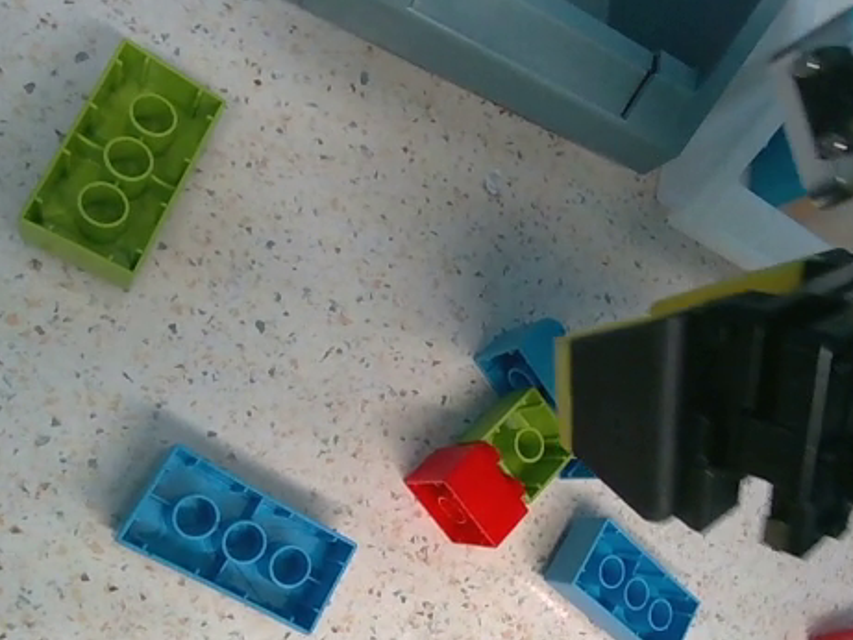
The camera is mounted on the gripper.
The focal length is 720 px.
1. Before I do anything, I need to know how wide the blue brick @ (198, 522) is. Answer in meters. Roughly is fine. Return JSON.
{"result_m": 0.03}
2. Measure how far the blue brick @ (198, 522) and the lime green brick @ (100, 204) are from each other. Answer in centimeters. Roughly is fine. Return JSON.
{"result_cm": 10}
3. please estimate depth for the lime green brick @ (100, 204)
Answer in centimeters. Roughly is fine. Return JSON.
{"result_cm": 20}
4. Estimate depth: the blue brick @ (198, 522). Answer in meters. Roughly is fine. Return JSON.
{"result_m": 0.21}
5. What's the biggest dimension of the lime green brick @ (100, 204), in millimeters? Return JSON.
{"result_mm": 64}
